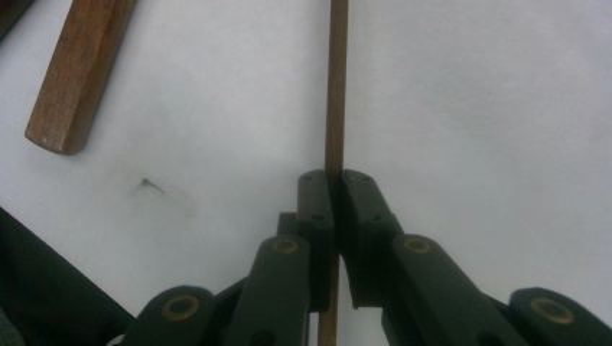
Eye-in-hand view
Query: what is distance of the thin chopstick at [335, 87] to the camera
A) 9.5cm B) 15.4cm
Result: A
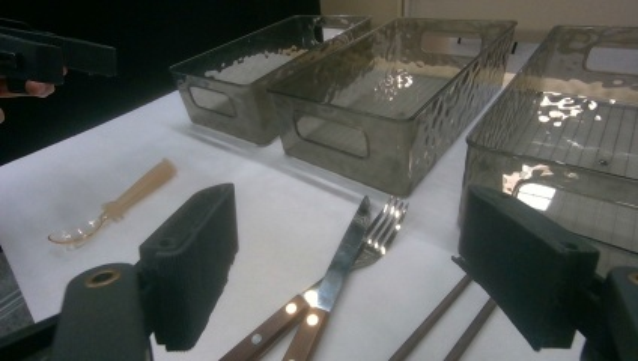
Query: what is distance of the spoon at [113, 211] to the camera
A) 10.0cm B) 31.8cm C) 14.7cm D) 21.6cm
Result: B
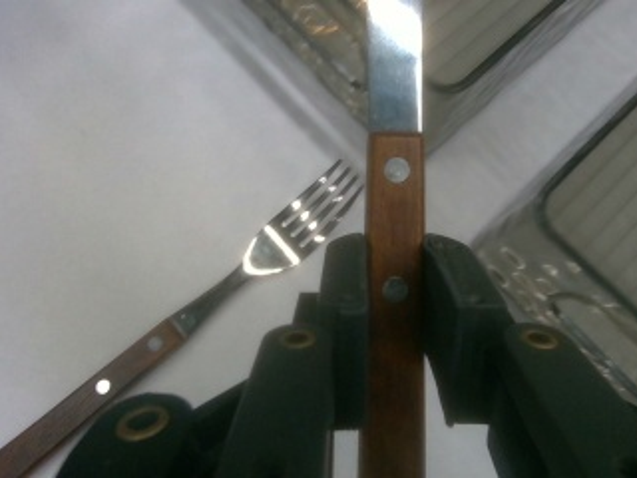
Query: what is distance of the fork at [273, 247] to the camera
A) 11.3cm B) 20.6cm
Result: B
